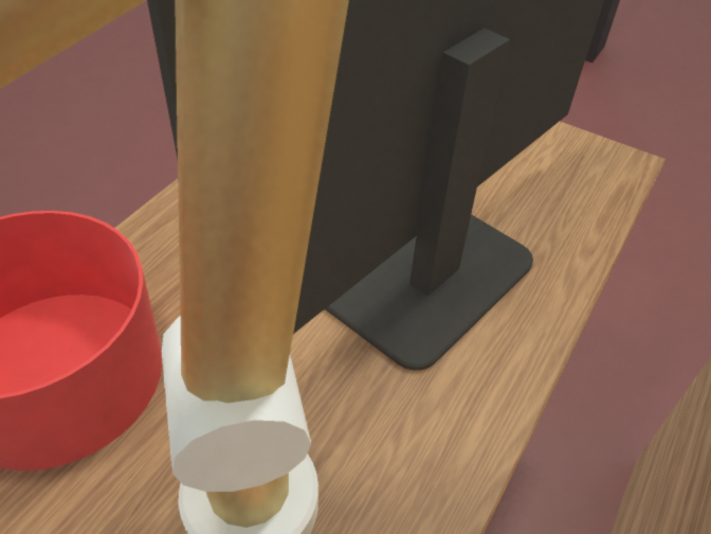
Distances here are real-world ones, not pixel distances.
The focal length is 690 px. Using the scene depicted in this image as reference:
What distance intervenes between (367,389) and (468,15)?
1.114 feet

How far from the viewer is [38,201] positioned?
1.777 metres

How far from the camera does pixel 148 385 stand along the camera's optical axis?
2.029 feet

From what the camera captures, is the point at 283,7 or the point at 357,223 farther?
the point at 357,223

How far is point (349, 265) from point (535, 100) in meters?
0.292

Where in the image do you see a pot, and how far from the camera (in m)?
[26,335], 0.671 m

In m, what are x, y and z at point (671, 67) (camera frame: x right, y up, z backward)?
(1.088, 0.687, -2.357)

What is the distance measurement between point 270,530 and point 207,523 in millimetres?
48

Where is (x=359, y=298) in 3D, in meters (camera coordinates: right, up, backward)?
(0.004, -0.032, -0.711)

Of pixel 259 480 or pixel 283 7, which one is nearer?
pixel 283 7

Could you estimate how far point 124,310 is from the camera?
696 mm

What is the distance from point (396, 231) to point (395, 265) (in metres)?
0.111

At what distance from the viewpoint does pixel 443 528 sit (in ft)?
1.841

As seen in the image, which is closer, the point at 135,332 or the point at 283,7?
the point at 283,7

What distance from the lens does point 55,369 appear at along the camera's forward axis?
2.119 feet

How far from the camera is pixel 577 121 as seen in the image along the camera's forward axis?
2116mm

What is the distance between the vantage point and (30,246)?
65.2 centimetres

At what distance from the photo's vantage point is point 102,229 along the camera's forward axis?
0.627m
